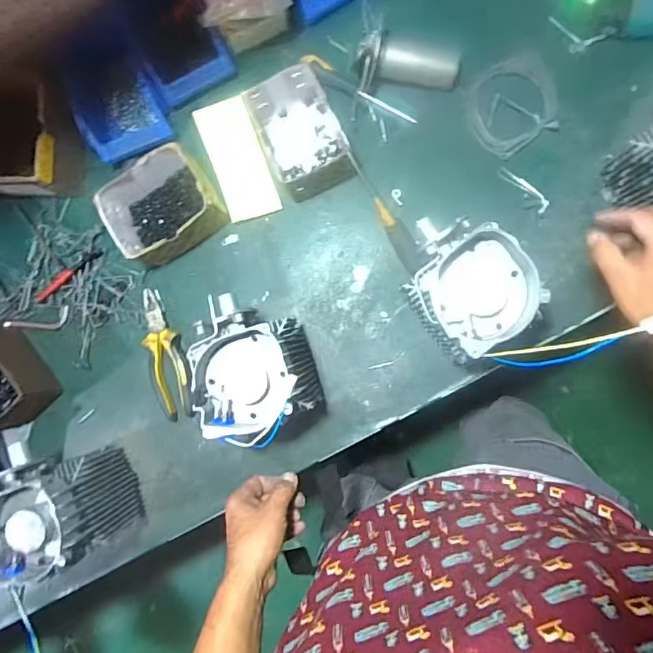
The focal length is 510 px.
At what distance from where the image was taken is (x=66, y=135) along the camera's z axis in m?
0.750

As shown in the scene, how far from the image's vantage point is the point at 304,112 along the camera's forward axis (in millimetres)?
761

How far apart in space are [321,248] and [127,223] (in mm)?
296

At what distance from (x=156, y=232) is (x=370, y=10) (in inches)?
18.11

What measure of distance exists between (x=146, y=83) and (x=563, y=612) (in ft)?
2.558

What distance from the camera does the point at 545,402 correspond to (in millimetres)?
1423

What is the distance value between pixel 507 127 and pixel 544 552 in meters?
0.617

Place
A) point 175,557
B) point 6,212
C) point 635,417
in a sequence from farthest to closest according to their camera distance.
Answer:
point 175,557 → point 635,417 → point 6,212

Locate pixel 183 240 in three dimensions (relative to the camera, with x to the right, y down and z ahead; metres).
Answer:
(-0.202, -0.122, 0.715)

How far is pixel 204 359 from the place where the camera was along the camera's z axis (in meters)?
0.582

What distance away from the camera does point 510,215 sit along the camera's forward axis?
72.5 centimetres

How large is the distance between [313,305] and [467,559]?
1.582 ft

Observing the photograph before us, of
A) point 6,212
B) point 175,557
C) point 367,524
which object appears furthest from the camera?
point 175,557

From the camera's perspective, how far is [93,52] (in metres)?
0.746

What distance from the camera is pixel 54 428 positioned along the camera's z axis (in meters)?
0.812

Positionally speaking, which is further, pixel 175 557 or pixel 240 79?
pixel 175 557

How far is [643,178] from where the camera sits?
602 mm

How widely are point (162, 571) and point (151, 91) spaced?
1.368 metres

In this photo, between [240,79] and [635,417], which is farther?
[635,417]

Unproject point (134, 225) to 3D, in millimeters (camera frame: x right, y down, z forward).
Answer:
(-297, -156, 779)

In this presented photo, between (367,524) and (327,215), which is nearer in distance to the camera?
(367,524)

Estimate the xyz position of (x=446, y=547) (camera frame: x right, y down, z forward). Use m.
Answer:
(0.084, 0.155, 0.354)

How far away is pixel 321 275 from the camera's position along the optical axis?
2.510ft
